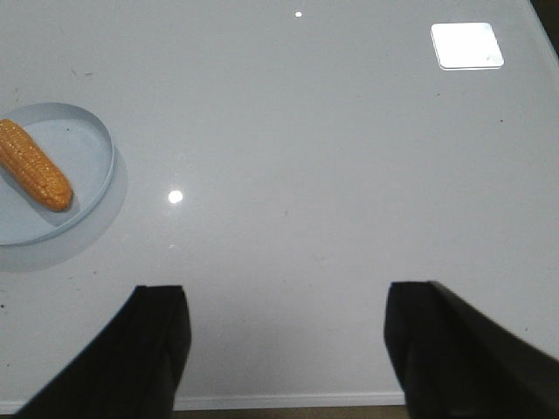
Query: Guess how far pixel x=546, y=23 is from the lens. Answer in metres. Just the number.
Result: 0.594
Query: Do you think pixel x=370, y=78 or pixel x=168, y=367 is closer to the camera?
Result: pixel x=168, y=367
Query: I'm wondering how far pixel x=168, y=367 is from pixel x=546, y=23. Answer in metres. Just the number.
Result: 0.696
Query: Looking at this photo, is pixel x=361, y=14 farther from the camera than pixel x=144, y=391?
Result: yes
